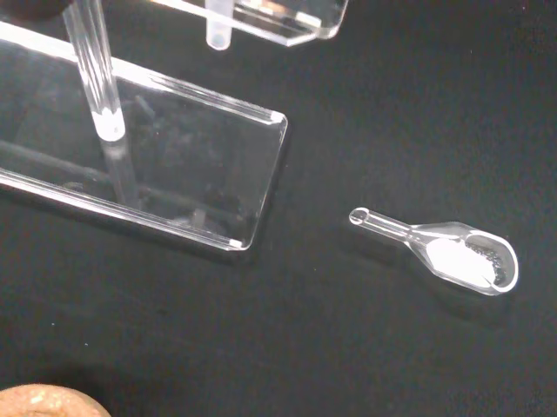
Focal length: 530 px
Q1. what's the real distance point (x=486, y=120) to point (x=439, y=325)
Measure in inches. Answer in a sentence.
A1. Point (x=439, y=325) lies at a distance from point (x=486, y=120) of about 6.1 inches.

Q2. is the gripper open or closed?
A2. Can't tell from this view.

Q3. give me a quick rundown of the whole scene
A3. A small clear scoop-shaped vessel with white material in it lies on a dark surface at the right. At the upper left there's a clear rectangular tray or lid with a clear tube over it, and part of another clear plastic piece shows at the top edge. A tan rounded object pokes in at the bottom left corner.

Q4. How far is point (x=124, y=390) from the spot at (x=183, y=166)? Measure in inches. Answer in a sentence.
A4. The real-world distance between point (x=124, y=390) and the spot at (x=183, y=166) is approximately 5.1 inches.

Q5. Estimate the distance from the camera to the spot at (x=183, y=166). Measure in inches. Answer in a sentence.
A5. From the look of it, the spot at (x=183, y=166) is 12.7 inches from the camera.

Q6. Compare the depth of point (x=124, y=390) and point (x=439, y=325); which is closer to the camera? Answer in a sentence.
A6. Looking at point (x=124, y=390) and point (x=439, y=325), the camera sits closer to point (x=124, y=390).

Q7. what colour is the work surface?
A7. The surface is black or very dark grey.

